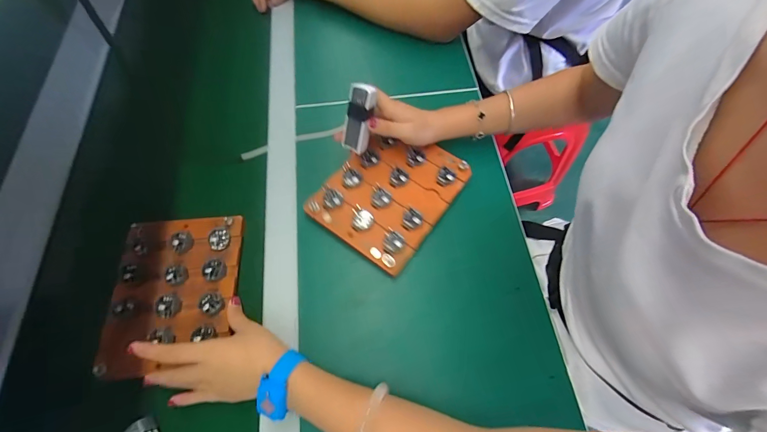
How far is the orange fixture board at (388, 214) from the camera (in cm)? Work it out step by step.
Edge pixels: (437, 145), (358, 252)
Actual size ≈ 18.0 cm
Size in pixels = √((437 − 358)² + (252 − 145)²) = 133 px
Focal length ≈ 340 px
Depth = focal length × actual size / size in pixels = 340 × 18.0 / 133 = 46.0 cm
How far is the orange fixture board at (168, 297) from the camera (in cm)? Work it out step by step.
Edge pixels: (142, 222), (142, 376)
Actual size ≈ 18.7 cm
Size in pixels = 376 − 222 = 154 px
Depth = focal length × actual size / size in pixels = 340 × 18.7 / 154 = 41.3 cm
